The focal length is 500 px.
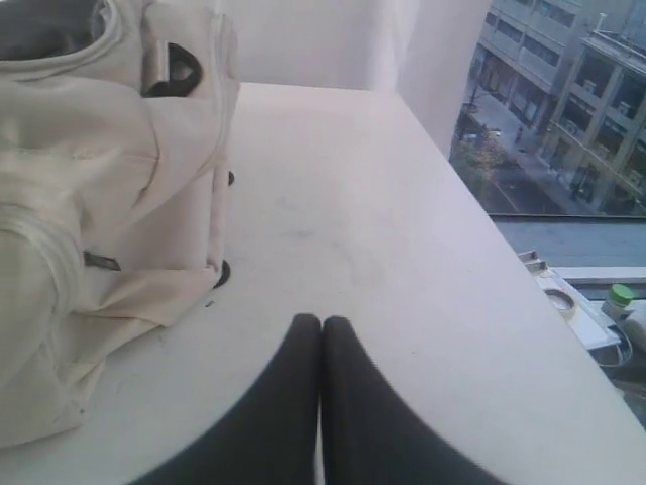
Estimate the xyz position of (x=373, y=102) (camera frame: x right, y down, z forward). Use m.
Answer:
(0.074, -0.168, 0.700)

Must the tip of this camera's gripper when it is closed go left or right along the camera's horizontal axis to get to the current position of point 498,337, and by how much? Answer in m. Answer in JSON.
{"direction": "right", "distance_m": 0.125}

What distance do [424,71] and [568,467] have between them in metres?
0.626

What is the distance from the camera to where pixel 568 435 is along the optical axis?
295mm

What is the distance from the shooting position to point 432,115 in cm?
83.1

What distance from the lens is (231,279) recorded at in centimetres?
37.2

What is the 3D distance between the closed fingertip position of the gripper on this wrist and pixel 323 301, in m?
0.244

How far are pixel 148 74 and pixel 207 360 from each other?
17.4cm

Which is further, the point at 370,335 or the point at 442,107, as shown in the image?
the point at 442,107

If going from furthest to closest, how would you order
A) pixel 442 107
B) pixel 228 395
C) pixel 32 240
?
pixel 442 107 → pixel 228 395 → pixel 32 240

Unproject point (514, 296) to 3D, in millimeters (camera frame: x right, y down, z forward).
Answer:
(151, 58, 392)

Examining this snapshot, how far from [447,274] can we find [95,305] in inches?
10.24

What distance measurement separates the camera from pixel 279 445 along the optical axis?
0.219 ft

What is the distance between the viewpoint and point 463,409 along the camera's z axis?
0.302 metres

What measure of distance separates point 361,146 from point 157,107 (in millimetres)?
368

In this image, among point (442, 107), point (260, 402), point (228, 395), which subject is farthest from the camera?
point (442, 107)

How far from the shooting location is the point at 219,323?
0.334 metres

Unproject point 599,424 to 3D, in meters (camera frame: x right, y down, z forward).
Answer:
(0.168, 0.122, 0.304)

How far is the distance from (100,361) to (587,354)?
0.319m

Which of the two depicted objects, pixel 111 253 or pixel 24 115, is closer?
pixel 24 115

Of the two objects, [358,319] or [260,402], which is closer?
[260,402]

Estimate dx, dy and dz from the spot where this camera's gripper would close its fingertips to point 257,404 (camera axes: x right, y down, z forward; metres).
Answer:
(-0.009, -0.003, -0.042)

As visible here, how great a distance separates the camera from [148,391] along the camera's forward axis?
28.6cm

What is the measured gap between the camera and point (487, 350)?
1.127ft

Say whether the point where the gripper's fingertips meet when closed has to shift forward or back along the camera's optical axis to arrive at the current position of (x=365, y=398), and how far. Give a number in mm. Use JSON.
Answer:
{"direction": "back", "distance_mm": 39}

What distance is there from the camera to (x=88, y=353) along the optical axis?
0.929 feet

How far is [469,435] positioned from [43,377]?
22.6cm
